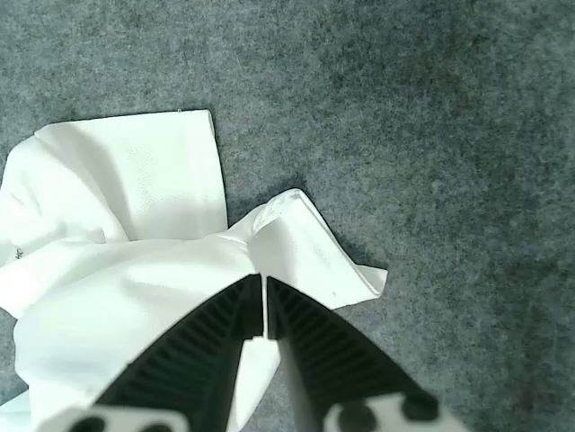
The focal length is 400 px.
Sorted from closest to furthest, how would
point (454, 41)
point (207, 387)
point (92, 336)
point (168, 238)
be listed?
point (207, 387) < point (92, 336) < point (454, 41) < point (168, 238)

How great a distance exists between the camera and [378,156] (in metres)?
0.220

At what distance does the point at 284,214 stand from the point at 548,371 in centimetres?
18.0

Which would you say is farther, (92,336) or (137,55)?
(137,55)

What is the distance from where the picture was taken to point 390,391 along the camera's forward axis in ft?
0.263

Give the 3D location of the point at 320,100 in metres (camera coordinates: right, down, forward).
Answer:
(0.018, -0.062, 0.217)

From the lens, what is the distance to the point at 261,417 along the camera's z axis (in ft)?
0.841

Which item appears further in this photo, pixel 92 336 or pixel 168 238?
pixel 168 238

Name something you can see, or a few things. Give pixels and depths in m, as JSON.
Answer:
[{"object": "white shirt", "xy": [118, 234], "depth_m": 0.222}]

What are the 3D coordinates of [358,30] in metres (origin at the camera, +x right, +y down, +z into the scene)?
(0.037, -0.096, 0.209)

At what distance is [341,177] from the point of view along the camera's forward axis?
224mm

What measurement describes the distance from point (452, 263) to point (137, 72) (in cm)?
20.4

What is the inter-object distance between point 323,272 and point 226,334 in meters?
0.131

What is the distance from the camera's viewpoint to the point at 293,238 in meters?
0.224

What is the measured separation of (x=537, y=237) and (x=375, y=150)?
10.0cm

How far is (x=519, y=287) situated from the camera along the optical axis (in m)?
0.229

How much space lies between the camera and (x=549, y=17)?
0.201 m

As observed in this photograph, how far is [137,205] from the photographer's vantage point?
233mm
